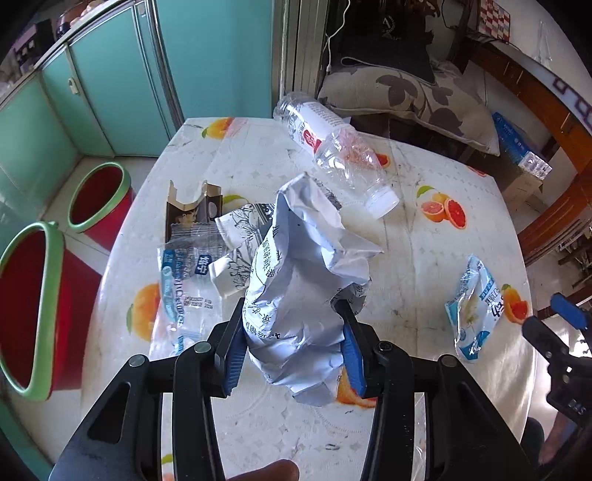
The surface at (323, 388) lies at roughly 4.0 inches from the camera.
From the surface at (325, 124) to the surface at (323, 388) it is 8.6 inches.
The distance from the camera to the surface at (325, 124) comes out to 7.9 inches.
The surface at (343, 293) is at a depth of 4.1 inches.
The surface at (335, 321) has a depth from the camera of 3.8 inches.
